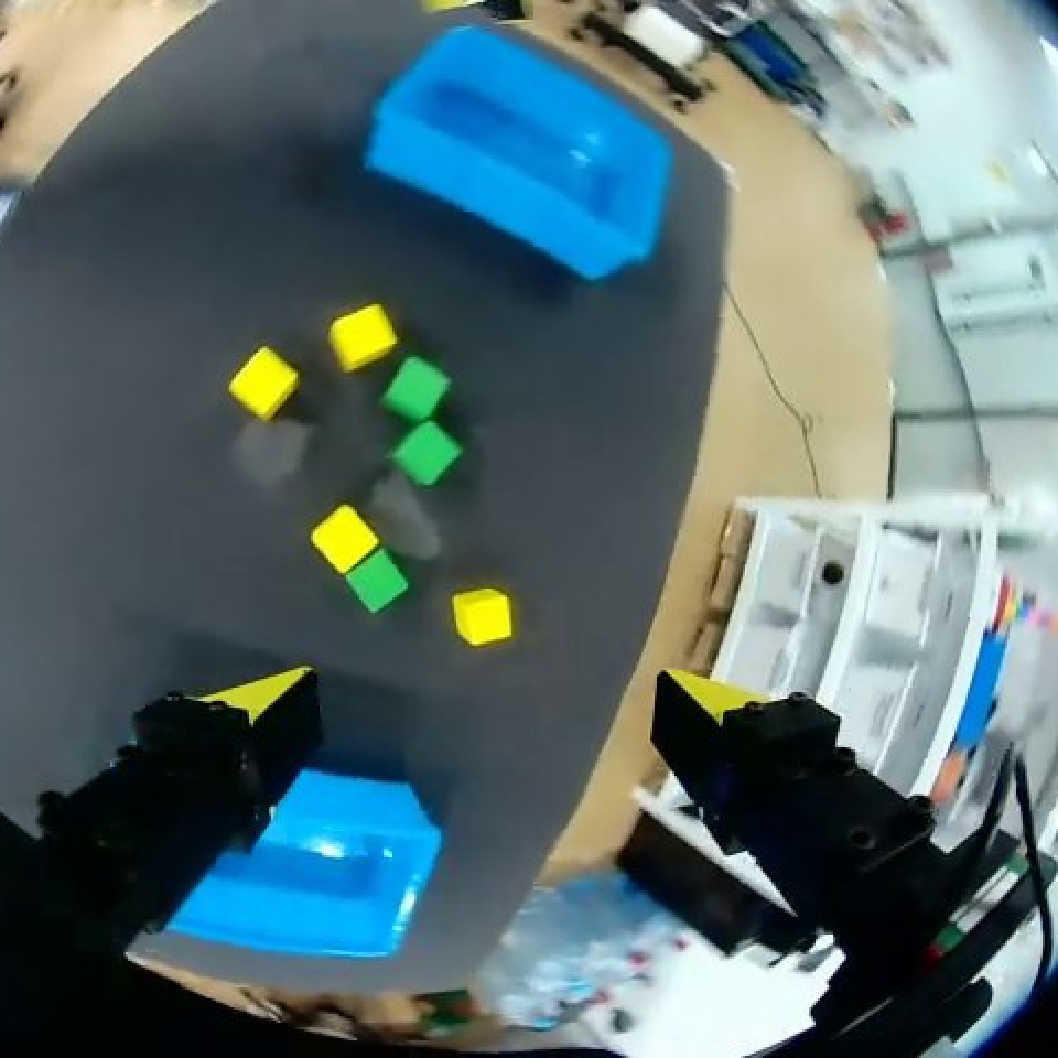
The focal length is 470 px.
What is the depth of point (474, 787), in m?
0.35
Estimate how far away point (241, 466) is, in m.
0.27
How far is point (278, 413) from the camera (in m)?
0.28
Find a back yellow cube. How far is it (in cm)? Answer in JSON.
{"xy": [483, 613], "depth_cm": 31.2}
